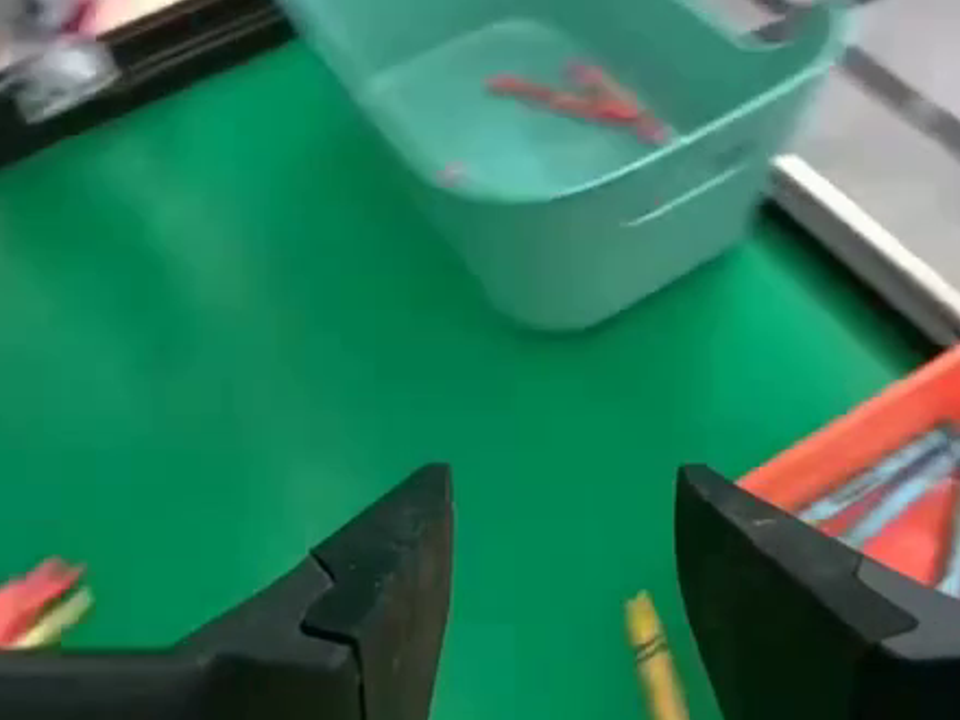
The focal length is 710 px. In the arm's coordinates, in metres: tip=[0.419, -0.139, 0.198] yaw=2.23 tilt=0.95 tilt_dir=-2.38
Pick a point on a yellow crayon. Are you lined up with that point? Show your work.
Yellow crayon: pixel (657, 673)
Going straight down, the gripper lands at: (603, 709)
Error right in the image ≈ 0.021 m
Error up in the image ≈ 0.011 m
Image right, in the arm's axes = (cos(yaw), sin(yaw)) = (cos(2.23), sin(2.23)) = (-0.612, 0.790)
Image up, in the arm's axes = (-sin(yaw), cos(yaw)) = (-0.790, -0.612)
Move = error right * image right + error up * image up = 0.021 * (-0.612, 0.790) + 0.011 * (-0.790, -0.612) = (-0.022, 0.010) m
Goal = tip + move = (0.419, -0.139) + (-0.022, 0.010) = (0.397, -0.129) m
Length of the move = sqrt((-0.022)^2 + 0.010^2) = 0.024 m
Lined up (within 0.02 m)? 0.024 >= 0.02, so no
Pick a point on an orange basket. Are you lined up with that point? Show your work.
Orange basket: pixel (934, 404)
Going straight down, the gripper lands at: (603, 709)
Error right in the image ≈ 0.140 m
Error up in the image ≈ 0.106 m
Image right, in the arm's axes = (cos(yaw), sin(yaw)) = (cos(2.23), sin(2.23)) = (-0.612, 0.790)
Image up, in the arm's axes = (-sin(yaw), cos(yaw)) = (-0.790, -0.612)
Move = error right * image right + error up * image up = 0.140 * (-0.612, 0.790) + 0.106 * (-0.790, -0.612) = (-0.169, 0.046) m
Goal = tip + move = (0.419, -0.139) + (-0.169, 0.046) = (0.250, -0.093) m
Length of the move = sqrt((-0.169)^2 + 0.046^2) = 0.175 m
Lined up (within 0.02 m)? 0.175 >= 0.02, so no
